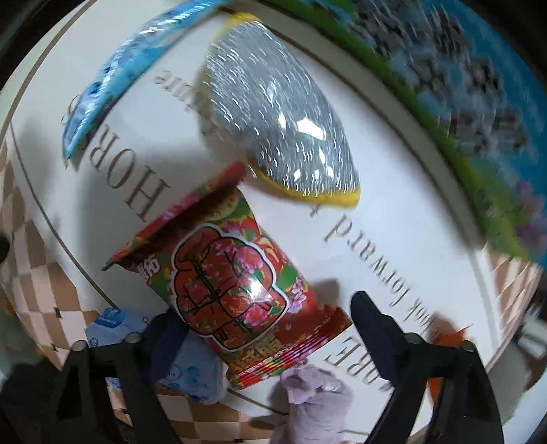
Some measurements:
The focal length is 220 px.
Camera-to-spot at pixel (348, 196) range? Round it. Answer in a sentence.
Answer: Along the camera's viewing axis, the spot at pixel (348, 196) is 11 cm out.
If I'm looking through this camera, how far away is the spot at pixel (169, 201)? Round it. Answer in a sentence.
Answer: The z-distance from the camera to the spot at pixel (169, 201) is 11 cm.
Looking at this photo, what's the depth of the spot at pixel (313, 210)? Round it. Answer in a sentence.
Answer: From the viewpoint of this photo, the spot at pixel (313, 210) is 12 cm away.
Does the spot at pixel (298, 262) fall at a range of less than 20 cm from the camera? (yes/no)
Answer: Yes.
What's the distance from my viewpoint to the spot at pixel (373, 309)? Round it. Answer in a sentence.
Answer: The scene depth at the spot at pixel (373, 309) is 8 cm.
